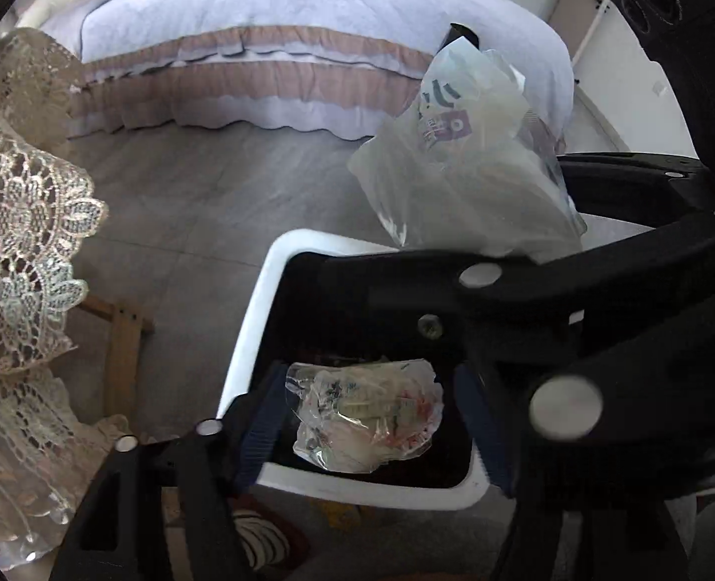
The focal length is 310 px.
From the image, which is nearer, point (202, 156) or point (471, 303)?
point (471, 303)

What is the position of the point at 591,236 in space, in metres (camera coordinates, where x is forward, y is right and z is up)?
(0.710, 0.694, 0.164)

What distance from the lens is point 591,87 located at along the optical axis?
141.1 centimetres

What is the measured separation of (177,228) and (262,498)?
1.804 ft

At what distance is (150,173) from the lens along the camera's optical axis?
0.641m

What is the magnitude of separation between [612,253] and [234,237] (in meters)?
0.628

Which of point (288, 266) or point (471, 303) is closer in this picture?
point (471, 303)

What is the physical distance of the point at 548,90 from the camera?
0.457m

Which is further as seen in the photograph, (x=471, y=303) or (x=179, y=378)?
(x=179, y=378)

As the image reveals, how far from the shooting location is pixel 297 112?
68.2cm

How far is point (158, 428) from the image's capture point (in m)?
0.395

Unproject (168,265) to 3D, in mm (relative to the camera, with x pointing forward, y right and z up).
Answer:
(535, -381, 51)

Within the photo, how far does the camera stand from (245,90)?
0.622 metres

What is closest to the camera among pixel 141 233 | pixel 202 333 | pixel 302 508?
pixel 302 508

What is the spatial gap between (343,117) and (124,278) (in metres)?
0.630

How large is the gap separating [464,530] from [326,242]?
50.5 centimetres

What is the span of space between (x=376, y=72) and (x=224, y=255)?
1.660 ft

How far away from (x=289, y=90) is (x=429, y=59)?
1.110ft

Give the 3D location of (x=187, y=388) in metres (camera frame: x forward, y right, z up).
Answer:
(0.439, -0.286, -0.163)

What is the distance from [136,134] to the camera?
71.5 centimetres

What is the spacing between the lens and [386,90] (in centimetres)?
58.9

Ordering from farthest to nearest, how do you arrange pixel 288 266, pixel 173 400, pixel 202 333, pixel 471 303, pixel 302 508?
pixel 202 333 > pixel 173 400 > pixel 302 508 > pixel 288 266 > pixel 471 303

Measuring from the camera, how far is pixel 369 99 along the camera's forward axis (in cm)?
62.2
